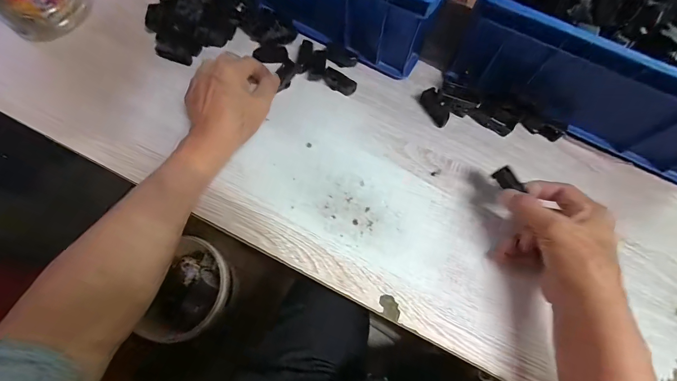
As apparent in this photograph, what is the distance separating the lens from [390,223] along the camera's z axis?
0.366 m

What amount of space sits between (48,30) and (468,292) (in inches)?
25.09

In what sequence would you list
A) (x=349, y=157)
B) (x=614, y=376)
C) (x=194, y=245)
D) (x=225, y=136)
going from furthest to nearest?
(x=194, y=245) > (x=349, y=157) > (x=225, y=136) > (x=614, y=376)

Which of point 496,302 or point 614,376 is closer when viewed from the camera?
point 614,376

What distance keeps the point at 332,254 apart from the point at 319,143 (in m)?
0.140

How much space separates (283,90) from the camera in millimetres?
418

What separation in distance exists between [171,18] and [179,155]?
24.8 centimetres

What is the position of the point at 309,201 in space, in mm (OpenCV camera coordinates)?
(-35, 13, 375)

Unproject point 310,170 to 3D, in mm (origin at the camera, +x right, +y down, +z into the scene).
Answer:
(-34, -25, 388)

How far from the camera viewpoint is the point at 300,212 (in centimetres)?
36.9

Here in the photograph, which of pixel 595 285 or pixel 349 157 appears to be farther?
pixel 349 157

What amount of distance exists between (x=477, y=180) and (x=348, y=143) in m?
0.163

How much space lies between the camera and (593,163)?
0.398 m

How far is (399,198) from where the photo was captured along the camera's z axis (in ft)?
1.237

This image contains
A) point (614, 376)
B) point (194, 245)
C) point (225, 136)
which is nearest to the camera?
point (614, 376)

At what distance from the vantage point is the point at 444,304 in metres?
0.337

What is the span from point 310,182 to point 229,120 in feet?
0.376

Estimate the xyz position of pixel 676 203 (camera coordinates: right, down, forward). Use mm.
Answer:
(407, 15, 383)

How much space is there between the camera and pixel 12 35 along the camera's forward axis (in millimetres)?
438

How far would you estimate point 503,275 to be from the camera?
0.341 metres

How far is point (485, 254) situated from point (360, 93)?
0.253 m

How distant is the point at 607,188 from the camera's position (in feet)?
1.249

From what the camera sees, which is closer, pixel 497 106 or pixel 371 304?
pixel 371 304
